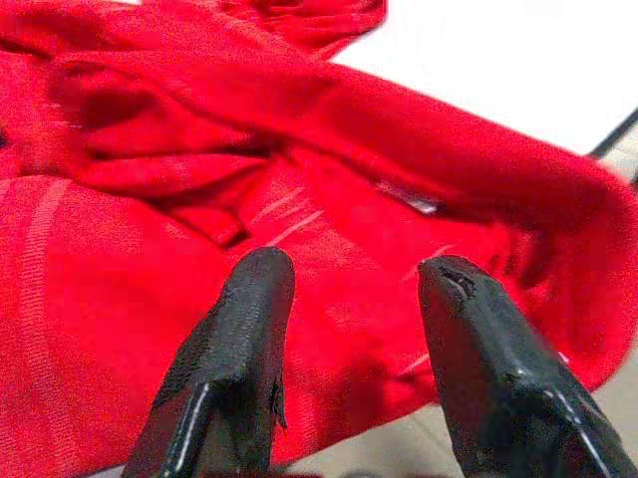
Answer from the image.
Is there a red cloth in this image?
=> Yes
